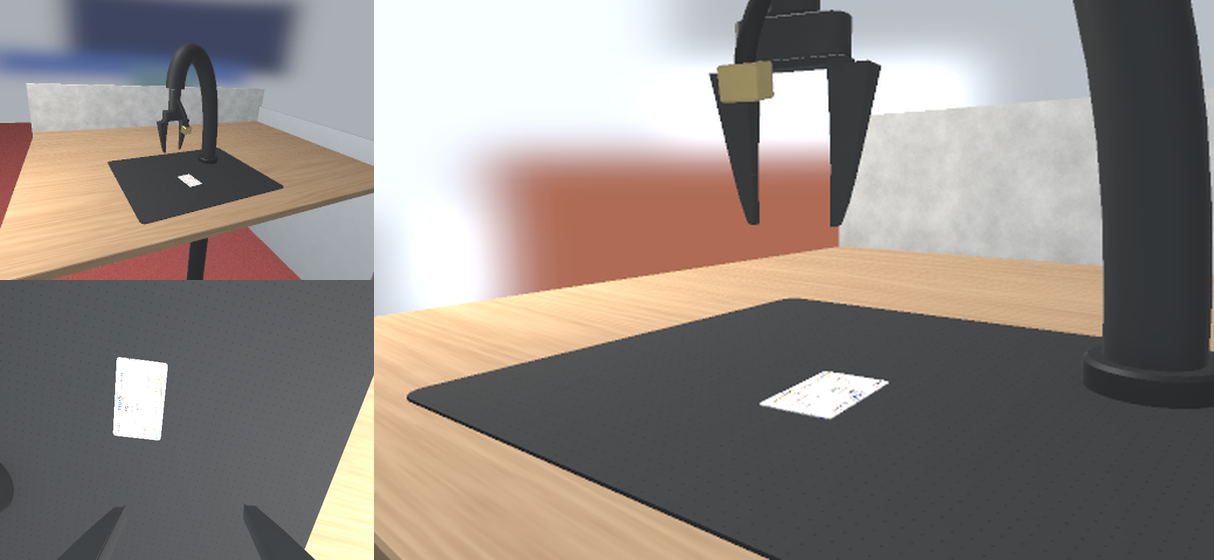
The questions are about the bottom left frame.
Estimate the distance between the camera and point (76, 517).
A: 21.5 cm B: 9.2 cm C: 14.1 cm
A
What depth would a depth sensor at the camera report for point (39, 292)?
A: 12.0 cm B: 17.1 cm C: 6.0 cm D: 8.5 cm
B
Point (195, 374) is less than 10 cm from camera, true?
A: No B: Yes
A
Is the camera more than 9 cm away from the card @ (139, 398)?
A: No B: Yes
B
distance from camera to point (175, 417)?
A: 19.5 cm B: 30.9 cm
A
How far away from the viewer does point (107, 442) sit?
A: 39.1 cm B: 77.0 cm C: 19.9 cm
C
How far is point (205, 453) from me, looking through this camera?
A: 20.4 cm B: 35.3 cm
A
Distance of point (80, 463) from the lens?
A: 9.8 cm B: 20.3 cm C: 4.8 cm
B
